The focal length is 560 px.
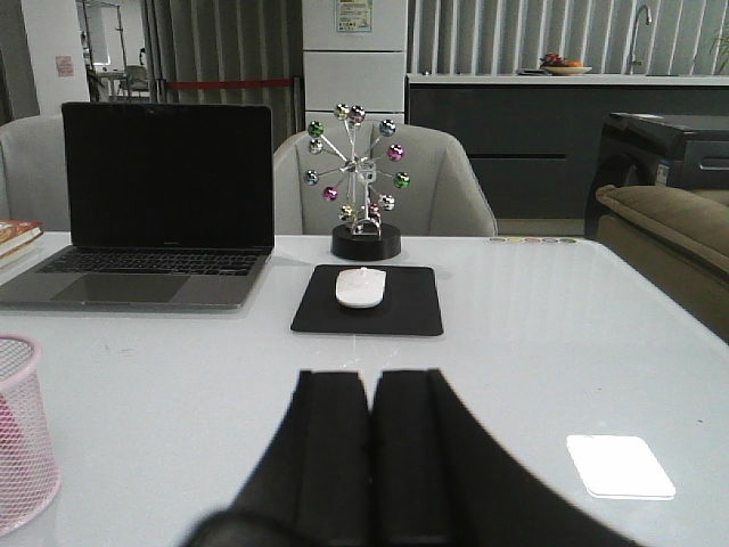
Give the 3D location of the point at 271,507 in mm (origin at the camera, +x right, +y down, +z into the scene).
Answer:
(-12, 34, 77)

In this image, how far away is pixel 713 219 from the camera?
126.0 centimetres

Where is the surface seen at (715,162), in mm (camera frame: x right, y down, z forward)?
(1031, -284, 1643)

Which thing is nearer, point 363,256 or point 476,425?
point 476,425

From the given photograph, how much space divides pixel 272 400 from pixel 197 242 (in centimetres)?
41.4

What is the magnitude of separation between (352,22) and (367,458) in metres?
3.260

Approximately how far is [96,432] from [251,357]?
150 mm

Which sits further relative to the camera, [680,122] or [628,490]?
[680,122]

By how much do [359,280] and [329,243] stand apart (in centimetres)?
22.7

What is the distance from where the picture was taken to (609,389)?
491 mm

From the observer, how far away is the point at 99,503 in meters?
0.368

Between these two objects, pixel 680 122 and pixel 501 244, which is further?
pixel 680 122

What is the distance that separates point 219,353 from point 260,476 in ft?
1.591

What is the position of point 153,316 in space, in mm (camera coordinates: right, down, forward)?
(-231, 62, 626)

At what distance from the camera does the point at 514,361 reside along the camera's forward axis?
536mm

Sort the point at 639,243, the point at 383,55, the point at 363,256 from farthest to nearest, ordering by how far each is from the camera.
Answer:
the point at 383,55 → the point at 639,243 → the point at 363,256

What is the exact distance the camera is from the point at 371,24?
3.059m

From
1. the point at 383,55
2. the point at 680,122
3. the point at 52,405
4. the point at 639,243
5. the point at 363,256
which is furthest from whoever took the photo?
the point at 383,55

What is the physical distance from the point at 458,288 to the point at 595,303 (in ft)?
0.521

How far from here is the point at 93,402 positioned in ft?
1.552

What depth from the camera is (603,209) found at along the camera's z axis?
173.9 cm

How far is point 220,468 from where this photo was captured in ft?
1.303

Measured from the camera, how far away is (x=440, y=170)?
1.029 m
